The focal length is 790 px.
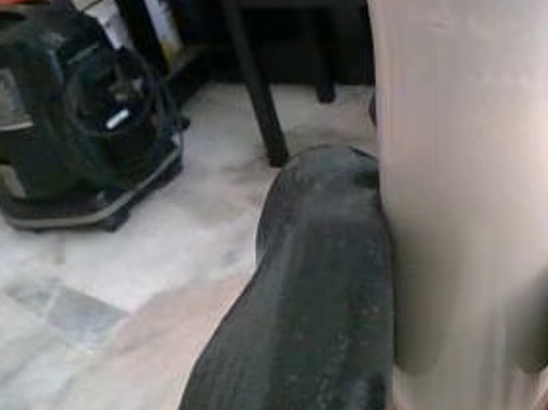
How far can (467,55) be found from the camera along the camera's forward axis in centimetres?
6.4

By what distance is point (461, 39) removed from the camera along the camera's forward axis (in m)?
0.063

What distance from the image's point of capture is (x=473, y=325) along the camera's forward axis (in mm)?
83

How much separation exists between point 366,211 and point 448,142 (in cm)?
1.3

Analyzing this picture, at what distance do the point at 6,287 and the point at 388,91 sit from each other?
4.593ft

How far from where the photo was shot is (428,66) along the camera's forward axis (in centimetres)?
6.6

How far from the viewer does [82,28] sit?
4.494ft

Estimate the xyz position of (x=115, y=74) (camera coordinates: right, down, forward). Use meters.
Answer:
(-0.264, -0.224, 1.387)

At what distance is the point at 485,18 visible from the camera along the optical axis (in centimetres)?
6.1

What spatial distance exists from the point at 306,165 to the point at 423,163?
1.20 inches

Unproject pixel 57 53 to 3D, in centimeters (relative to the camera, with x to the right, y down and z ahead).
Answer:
(-34.2, -24.6, 132.7)

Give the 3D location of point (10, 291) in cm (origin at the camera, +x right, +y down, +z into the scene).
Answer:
(-41.7, 13.5, 138.3)

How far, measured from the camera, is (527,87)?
0.064 m

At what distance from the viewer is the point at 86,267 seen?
1385 mm

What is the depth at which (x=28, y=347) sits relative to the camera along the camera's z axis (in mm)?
1263
